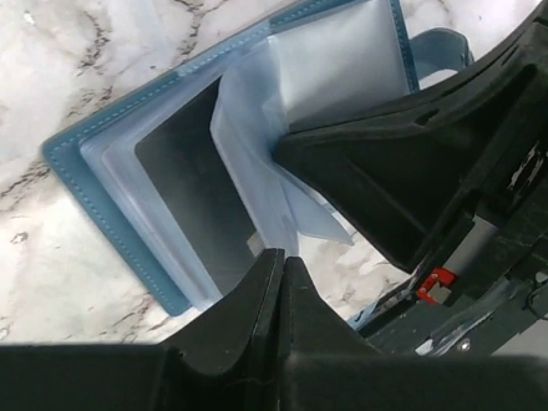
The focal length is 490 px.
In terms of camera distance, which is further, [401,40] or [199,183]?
[401,40]

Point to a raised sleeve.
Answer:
(255, 168)

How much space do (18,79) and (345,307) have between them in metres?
0.216

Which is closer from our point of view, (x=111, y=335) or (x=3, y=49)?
(x=3, y=49)

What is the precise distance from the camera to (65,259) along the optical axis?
0.667ft

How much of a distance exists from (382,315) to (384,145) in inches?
7.41

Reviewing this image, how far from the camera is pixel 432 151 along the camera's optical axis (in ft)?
0.559

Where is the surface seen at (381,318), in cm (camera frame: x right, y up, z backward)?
(7.6, -7.9, -33.8)

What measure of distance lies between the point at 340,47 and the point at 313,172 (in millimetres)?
55

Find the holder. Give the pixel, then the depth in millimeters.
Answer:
(86,146), 185 millimeters

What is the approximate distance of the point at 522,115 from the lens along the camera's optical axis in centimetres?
13.6

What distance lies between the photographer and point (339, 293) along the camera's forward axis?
295 millimetres

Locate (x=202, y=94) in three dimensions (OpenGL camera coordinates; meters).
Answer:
(-0.027, 0.042, -0.185)

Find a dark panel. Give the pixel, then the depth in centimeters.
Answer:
[191,181], 19.1 centimeters

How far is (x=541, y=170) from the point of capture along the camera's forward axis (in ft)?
0.445

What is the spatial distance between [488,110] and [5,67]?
158 millimetres

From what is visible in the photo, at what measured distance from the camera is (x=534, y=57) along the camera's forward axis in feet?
0.418

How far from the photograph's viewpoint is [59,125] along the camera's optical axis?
181 millimetres

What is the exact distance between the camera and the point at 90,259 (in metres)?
0.209
